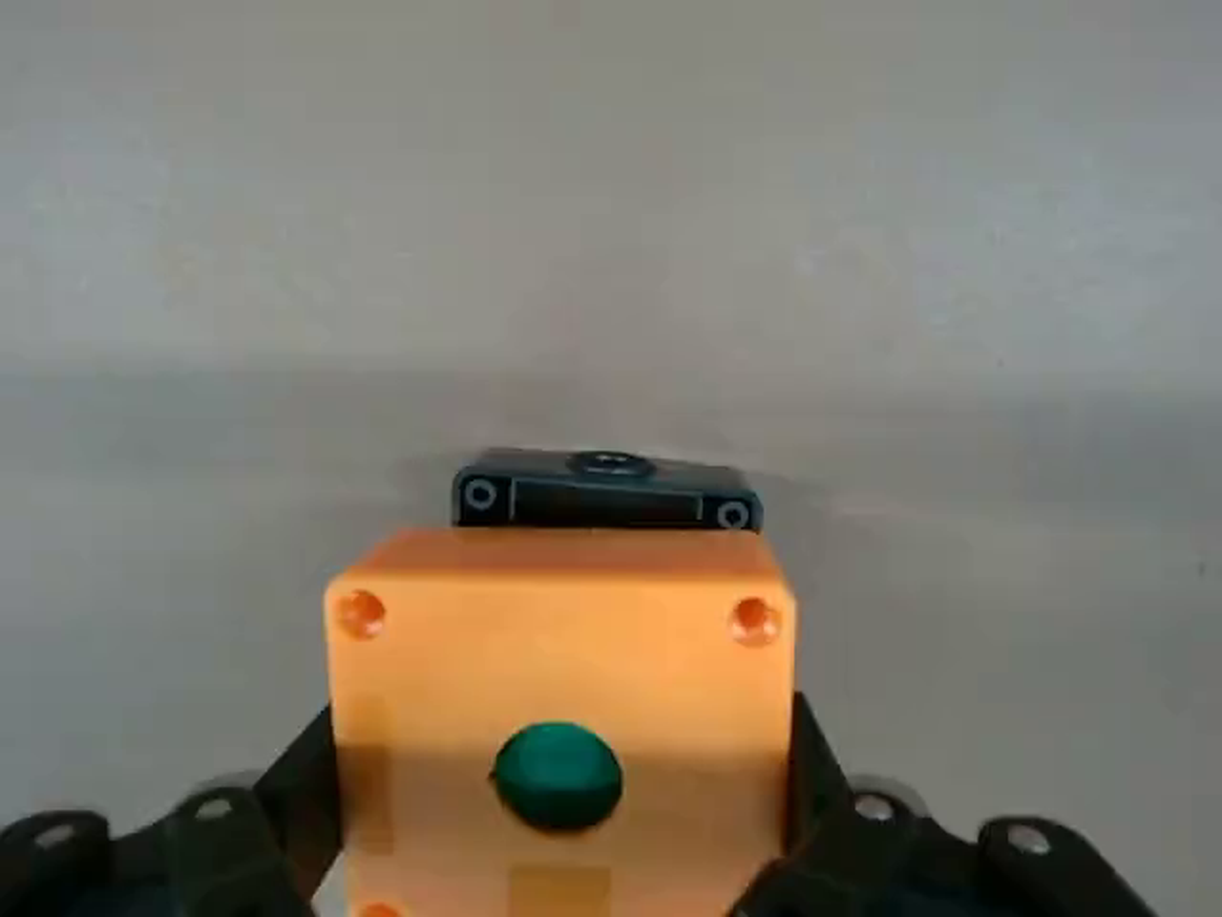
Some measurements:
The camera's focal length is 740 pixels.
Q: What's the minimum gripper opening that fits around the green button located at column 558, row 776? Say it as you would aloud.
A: two centimetres
